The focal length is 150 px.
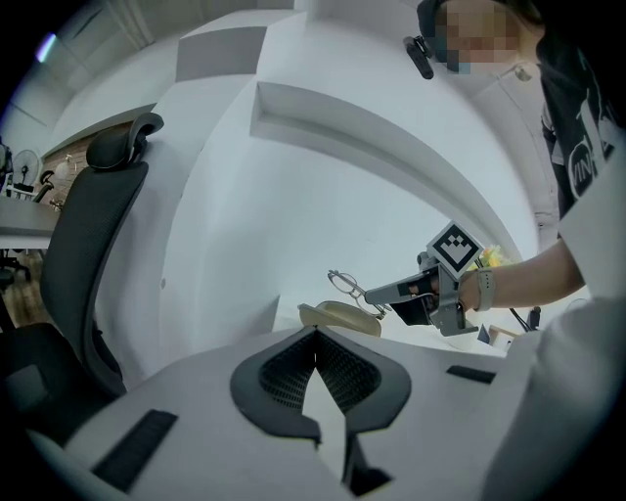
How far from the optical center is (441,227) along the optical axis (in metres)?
0.643

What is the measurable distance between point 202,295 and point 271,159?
0.578 m

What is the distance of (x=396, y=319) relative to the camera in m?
0.521

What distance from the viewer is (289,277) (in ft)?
1.685

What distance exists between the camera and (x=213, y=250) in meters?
0.473

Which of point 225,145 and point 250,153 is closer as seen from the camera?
point 225,145

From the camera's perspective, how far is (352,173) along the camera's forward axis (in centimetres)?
55.9

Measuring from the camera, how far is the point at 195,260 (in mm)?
395

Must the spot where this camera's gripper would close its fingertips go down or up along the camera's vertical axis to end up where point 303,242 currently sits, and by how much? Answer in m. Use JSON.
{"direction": "up", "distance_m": 0.082}

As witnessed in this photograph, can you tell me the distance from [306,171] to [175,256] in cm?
51.7

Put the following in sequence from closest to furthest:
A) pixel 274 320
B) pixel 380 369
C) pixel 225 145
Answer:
pixel 380 369 → pixel 274 320 → pixel 225 145

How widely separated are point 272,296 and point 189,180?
43.6cm

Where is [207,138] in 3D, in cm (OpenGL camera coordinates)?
(-28.5, 30.5, -29.4)

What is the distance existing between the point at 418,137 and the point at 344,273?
0.642 metres

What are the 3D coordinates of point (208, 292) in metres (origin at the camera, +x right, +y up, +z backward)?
(-0.382, -0.154, -0.467)

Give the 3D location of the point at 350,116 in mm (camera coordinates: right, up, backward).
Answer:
(151, 529, -457)

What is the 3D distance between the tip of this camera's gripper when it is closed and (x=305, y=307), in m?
0.183

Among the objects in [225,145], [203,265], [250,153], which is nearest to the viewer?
[225,145]

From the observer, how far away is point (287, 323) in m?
0.306

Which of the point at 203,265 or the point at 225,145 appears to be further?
the point at 203,265

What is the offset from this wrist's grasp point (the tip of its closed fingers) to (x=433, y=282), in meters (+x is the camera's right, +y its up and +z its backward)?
(0.172, 0.006, -0.071)

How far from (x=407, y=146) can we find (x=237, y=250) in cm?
82.3

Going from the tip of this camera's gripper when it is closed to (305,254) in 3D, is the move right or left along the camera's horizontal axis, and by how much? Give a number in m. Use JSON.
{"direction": "left", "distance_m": 0.033}

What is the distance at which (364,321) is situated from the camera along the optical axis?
29.5 cm

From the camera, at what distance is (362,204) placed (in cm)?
56.3

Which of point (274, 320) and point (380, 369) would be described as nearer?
point (380, 369)

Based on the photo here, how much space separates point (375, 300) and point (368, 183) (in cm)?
51.7
